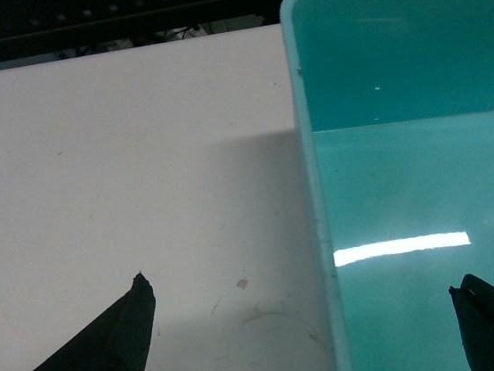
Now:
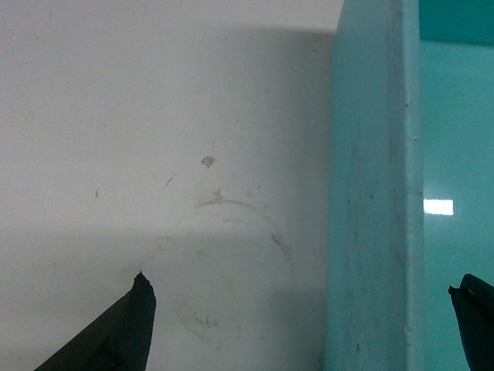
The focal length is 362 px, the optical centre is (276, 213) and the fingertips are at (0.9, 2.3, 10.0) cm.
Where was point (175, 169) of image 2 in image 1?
[218, 297]
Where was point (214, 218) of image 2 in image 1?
[258, 332]
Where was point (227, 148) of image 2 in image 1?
[255, 269]
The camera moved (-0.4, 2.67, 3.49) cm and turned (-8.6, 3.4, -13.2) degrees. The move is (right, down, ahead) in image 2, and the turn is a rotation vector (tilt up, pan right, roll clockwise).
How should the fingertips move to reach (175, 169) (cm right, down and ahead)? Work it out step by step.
Match in image 1: (218, 297)
Lens distortion: small
Without the rotation = (218, 297) rotated by (8.6, -3.4, 13.2) degrees = (186, 225)
Disparity in y = 225 - 169 = 56 px
Pixels from centre = 225 - 213 = 12 px
Depth = (focal length * move down - pixels from centre * move ahead) / disparity = (362 * 2.67 - 12 * 3.49) / 56 = (966.54 - 41.88) / 56 = 924.66 / 56 = 16.5 cm
Right of the camera = (x - centre x) * depth / focal length = (175 - 276) * 16.5 / 362 = -4.6 cm
Down from the camera = (y - centre y) * depth / focal length = (169 - 213) * 16.5 / 362 = -2.0 cm
From the fingertips = (right, down, depth) - fingertips = (-4.6, -2.0, 16.5) - (0.9, 2.3, 10.0) = (-5.5, -4.3, 6.5) cm
Is that point where the fingertips would close? no
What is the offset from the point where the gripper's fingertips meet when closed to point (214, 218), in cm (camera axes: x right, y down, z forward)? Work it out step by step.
Match in image 1: (258, 332)
Lens distortion: small
Without the rotation = (258, 332) rotated by (8.6, -3.4, 13.2) degrees = (218, 266)
Disparity in y = 266 - 218 = 48 px
Pixels from centre = 266 - 213 = 53 px
Depth = (focal length * move down - pixels from centre * move ahead) / disparity = (362 * 2.67 - 53 * 3.49) / 48 = (966.54 - 184.97) / 48 = 781.57 / 48 = 16.3 cm
Right of the camera = (x - centre x) * depth / focal length = (214 - 276) * 16.3 / 362 = -2.8 cm
Down from the camera = (y - centre y) * depth / focal length = (218 - 213) * 16.3 / 362 = 0.2 cm
From the fingertips = (right, down, depth) - fingertips = (-2.8, 0.2, 16.3) - (0.9, 2.3, 10.0) = (-3.7, -2.1, 6.3) cm
Is that point where the fingertips would close? no
